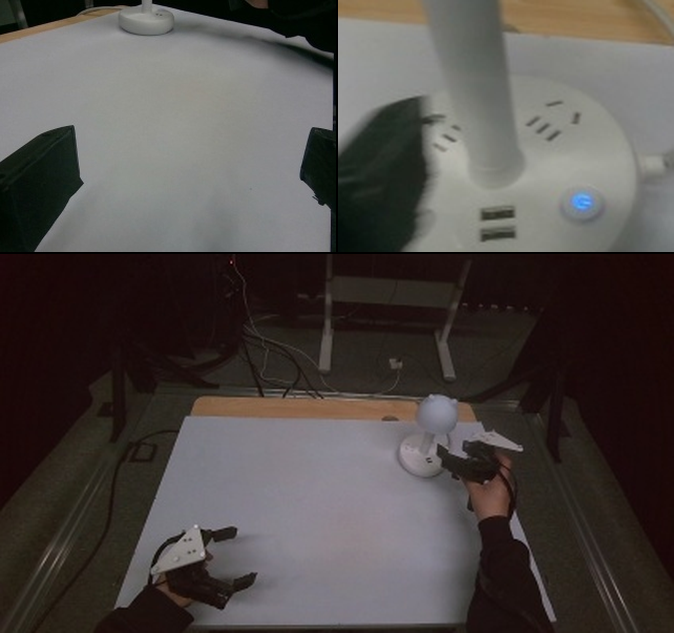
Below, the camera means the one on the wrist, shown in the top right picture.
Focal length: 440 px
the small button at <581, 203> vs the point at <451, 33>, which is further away the small button at <581, 203>
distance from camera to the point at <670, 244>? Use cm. 18.6cm
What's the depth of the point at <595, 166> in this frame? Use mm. 181mm
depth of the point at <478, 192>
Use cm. 17.9cm
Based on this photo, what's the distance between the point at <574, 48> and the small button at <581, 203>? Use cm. 13.8cm
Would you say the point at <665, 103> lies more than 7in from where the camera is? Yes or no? yes
